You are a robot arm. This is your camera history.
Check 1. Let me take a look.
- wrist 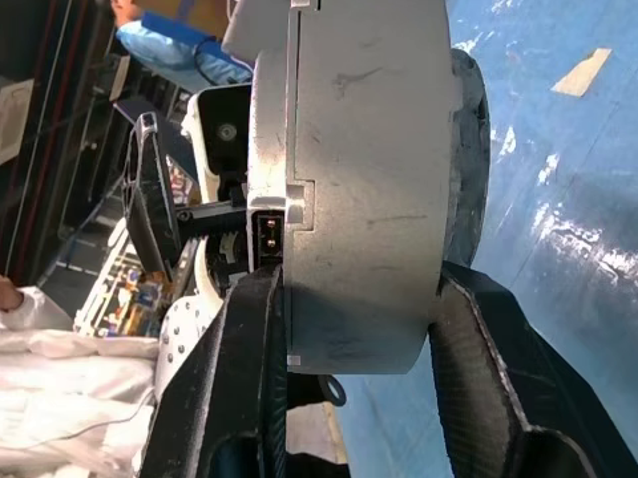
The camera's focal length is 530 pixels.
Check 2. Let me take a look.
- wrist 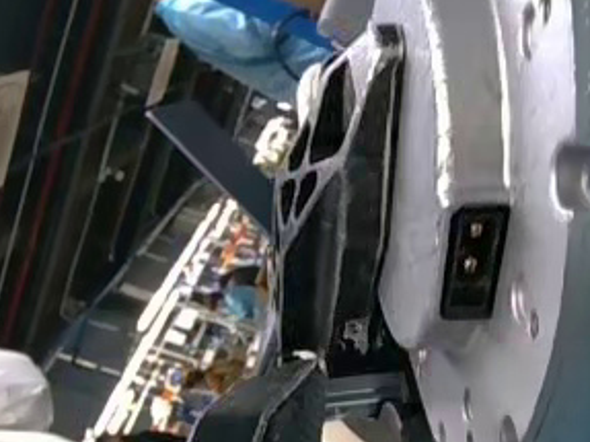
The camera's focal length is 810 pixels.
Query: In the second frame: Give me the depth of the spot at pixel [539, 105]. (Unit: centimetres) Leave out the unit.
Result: 8.0
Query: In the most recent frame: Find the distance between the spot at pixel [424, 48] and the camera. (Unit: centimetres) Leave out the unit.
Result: 9.8
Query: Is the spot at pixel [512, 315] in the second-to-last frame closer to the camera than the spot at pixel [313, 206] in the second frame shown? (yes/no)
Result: Yes
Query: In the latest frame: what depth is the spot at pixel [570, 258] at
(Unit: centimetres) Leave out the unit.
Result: 7.4
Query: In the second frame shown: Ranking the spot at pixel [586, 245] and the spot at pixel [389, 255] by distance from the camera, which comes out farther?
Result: spot at pixel [389, 255]
